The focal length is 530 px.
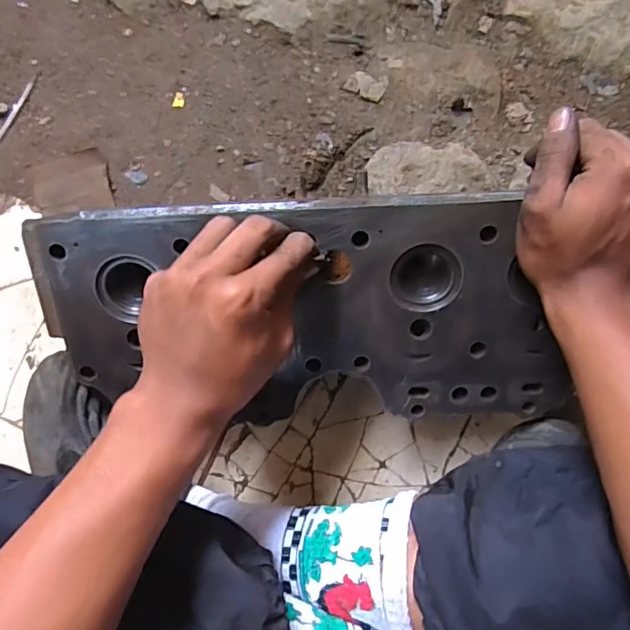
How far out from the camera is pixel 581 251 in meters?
0.315

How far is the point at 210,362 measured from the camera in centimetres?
29.6

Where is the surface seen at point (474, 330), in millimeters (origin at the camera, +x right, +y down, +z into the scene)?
(117, 11, 386)

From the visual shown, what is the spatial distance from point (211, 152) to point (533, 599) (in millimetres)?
472

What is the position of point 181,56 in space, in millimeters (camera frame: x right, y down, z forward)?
(-140, -273, 555)

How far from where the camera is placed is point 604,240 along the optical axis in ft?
1.021

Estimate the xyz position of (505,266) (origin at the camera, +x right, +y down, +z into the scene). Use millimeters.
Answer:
(132, -34, 365)

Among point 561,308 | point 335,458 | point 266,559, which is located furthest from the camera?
point 335,458

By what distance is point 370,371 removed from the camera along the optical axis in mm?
404

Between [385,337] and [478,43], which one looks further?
[478,43]

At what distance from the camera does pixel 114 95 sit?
55.1 cm

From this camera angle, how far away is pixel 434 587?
1.102ft

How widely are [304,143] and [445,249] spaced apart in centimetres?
24.1

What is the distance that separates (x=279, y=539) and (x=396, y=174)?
13.43 inches

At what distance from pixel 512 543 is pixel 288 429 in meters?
0.229

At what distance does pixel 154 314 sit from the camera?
31.3 centimetres

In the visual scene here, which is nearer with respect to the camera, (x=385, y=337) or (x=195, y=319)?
(x=195, y=319)

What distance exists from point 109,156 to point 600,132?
445mm

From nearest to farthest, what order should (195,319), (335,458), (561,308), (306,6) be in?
(195,319), (561,308), (335,458), (306,6)

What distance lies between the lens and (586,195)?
1.010 ft

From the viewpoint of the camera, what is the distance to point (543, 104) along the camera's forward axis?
549 millimetres

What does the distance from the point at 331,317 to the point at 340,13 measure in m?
0.357
